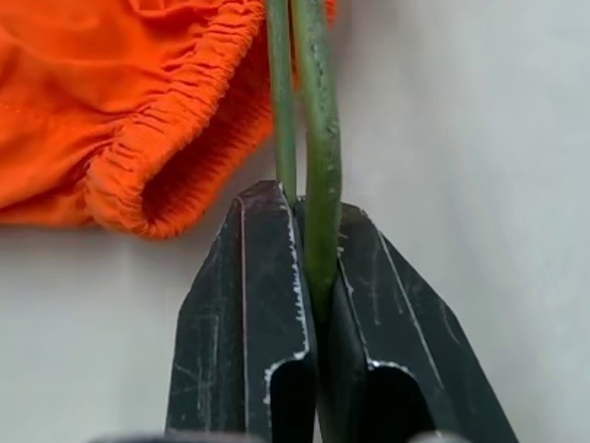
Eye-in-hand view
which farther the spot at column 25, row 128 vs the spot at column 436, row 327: The spot at column 25, row 128.
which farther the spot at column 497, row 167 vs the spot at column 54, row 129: The spot at column 497, row 167.
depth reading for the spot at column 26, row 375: 12.2 centimeters.
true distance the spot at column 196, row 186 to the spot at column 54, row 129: 3.7 centimeters.
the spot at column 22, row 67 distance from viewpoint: 12.7 centimeters.
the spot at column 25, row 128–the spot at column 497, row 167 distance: 11.7 centimeters.
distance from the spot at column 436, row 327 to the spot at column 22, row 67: 11.1 centimeters.
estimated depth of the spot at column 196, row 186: 11.7 centimeters.
